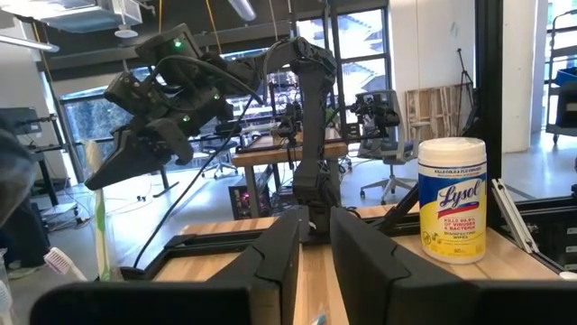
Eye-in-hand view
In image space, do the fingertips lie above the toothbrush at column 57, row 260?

yes

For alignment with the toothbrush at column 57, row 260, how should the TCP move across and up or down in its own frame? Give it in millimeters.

left 288 / down 168

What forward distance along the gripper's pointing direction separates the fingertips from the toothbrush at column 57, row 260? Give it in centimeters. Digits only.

18.6

